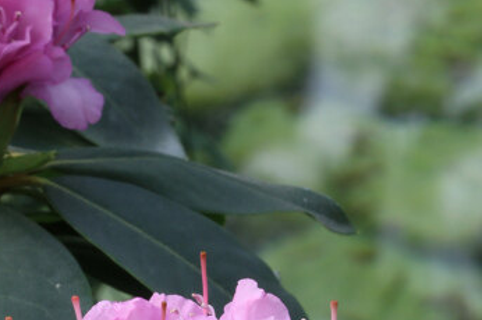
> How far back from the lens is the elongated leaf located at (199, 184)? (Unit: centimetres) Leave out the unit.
79
